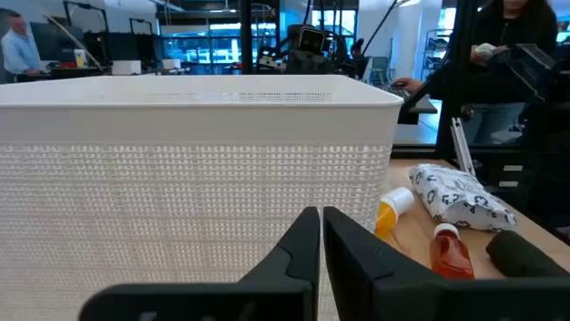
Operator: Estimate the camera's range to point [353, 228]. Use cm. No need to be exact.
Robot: Close to 8 centimetres.
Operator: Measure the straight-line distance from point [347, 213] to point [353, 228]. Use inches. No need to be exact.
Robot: Best guess: 4 inches.
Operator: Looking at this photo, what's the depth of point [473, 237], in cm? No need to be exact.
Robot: 41 centimetres.
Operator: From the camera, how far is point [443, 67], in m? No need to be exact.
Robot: Approximately 0.69 metres.
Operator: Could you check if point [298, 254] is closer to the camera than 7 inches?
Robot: yes
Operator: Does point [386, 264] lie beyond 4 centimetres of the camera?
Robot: yes
